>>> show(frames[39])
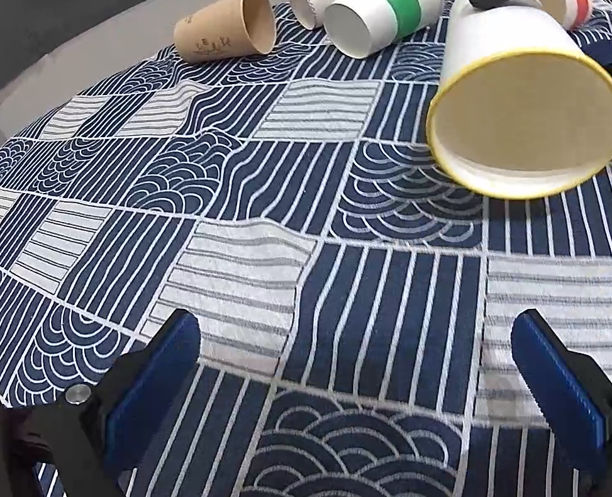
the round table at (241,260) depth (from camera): 18.7 centimetres
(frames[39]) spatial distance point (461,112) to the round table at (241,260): 12.0 centimetres
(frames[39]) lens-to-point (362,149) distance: 21.8 centimetres
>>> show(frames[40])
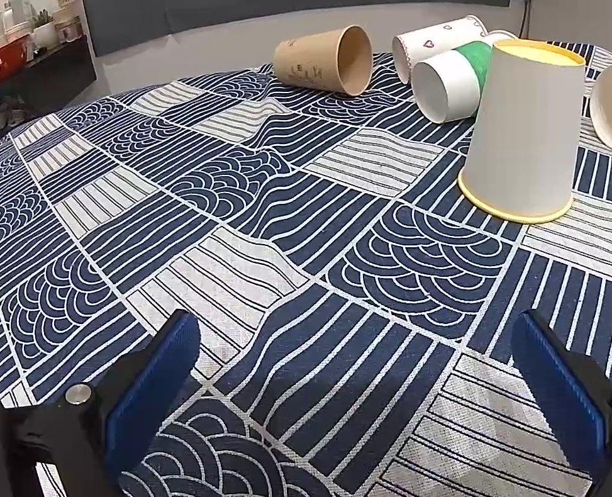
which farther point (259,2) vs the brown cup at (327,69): Point (259,2)
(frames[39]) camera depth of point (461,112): 12.1 centimetres
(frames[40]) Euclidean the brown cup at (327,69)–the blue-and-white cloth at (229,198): 16.8 centimetres
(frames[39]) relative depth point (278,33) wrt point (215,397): 20.9 centimetres
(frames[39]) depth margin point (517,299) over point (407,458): 2.5 centimetres
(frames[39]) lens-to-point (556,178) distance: 13.3 centimetres
